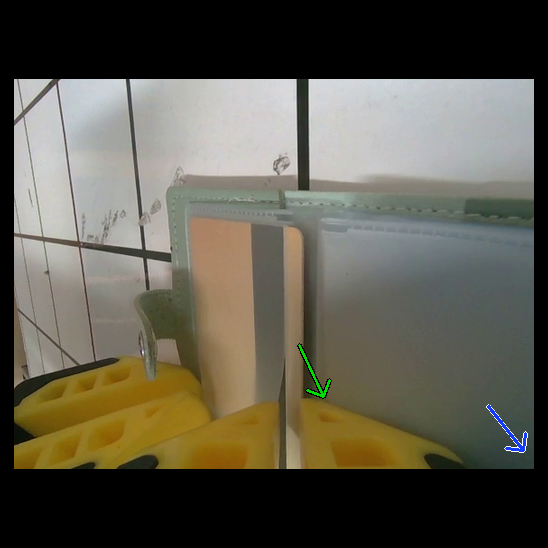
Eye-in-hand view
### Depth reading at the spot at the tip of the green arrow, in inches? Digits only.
3.5

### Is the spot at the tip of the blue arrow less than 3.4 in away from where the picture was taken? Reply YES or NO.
YES.

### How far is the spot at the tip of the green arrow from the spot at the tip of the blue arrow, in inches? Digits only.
1.7

